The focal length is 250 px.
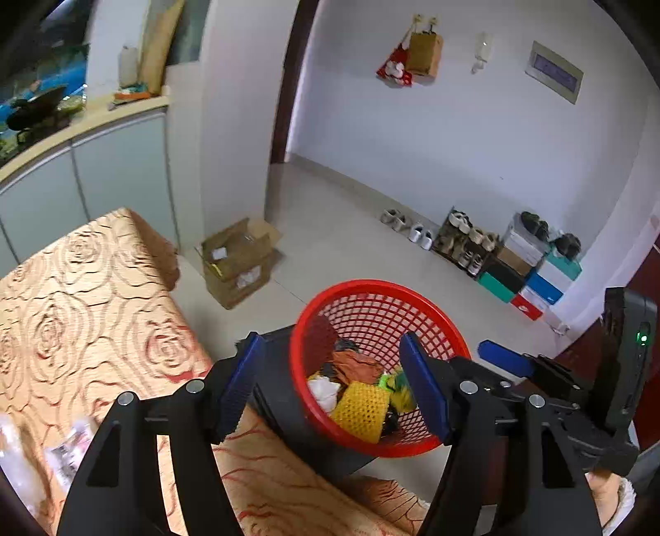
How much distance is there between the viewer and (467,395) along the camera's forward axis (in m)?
0.066

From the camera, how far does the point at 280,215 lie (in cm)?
155.7

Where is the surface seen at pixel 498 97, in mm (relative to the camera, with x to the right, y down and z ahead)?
(1049, -1098, 1024)

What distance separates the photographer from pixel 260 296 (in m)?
1.084

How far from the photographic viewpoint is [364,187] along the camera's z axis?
1.954 m

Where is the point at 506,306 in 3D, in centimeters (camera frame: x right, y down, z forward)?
(119.4, 21.7, 141.0)

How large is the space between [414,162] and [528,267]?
1077 mm

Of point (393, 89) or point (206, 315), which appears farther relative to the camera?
point (393, 89)

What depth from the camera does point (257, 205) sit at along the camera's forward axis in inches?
40.88

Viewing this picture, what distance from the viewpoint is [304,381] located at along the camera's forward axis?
0.201 m

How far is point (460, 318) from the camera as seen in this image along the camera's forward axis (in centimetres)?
124.3

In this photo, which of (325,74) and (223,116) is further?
(325,74)

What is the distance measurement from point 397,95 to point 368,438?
6.223 feet

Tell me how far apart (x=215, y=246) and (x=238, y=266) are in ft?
0.444

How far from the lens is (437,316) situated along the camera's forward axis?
0.297 meters

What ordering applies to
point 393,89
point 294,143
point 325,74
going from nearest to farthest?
point 393,89
point 325,74
point 294,143

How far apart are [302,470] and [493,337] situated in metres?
1.425
